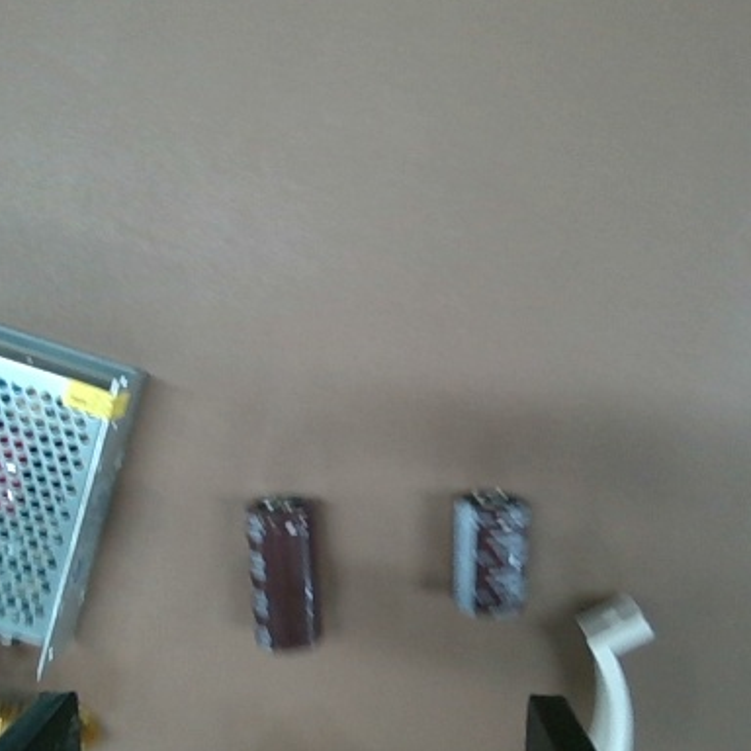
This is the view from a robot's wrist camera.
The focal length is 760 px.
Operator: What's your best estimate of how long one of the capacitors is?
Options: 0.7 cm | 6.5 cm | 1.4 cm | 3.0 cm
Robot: 6.5 cm
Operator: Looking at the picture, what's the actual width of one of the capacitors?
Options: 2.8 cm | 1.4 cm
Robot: 2.8 cm
